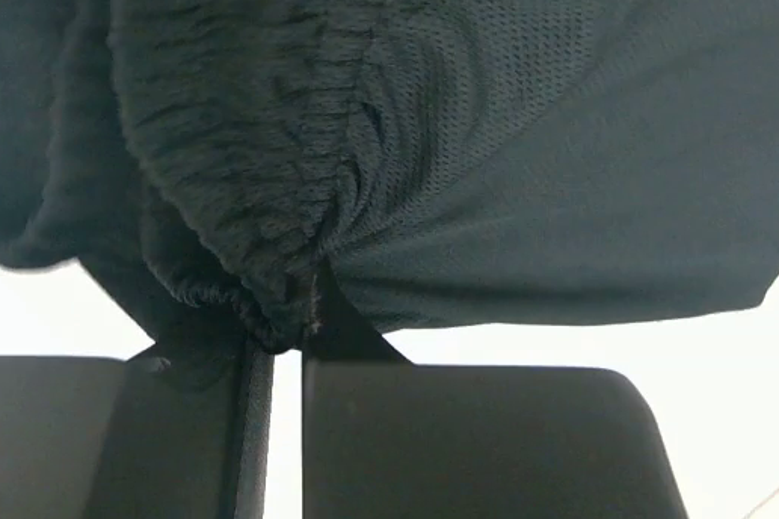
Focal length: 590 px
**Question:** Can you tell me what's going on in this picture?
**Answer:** A dark, bunched-up garment or cloth is held at the tips of a dark two-fingered gripper against a bright white background.

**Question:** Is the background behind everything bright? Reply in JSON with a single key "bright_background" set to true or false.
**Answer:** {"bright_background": true}

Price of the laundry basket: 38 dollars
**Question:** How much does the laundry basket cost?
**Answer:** The laundry basket costs 38 dollars.

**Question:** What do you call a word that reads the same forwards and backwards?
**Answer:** A word that reads the same forwards and backwards is called a palindrome.

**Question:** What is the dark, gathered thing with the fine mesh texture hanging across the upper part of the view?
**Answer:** A piece of dark fabric

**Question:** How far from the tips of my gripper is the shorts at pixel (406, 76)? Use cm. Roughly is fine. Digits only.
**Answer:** 5

